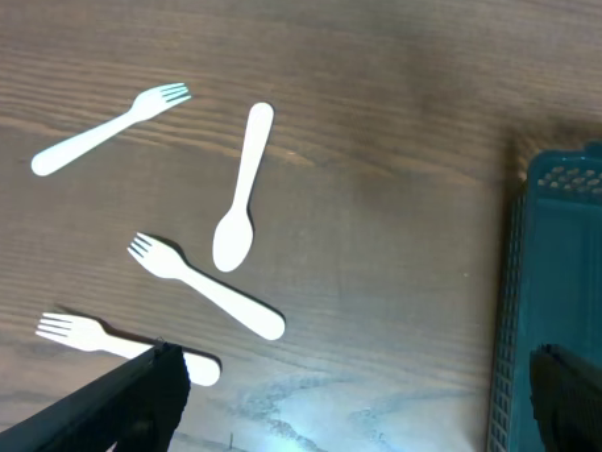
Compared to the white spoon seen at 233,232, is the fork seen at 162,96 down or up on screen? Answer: up
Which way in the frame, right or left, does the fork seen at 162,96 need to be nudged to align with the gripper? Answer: right
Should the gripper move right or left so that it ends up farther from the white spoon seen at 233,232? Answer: right
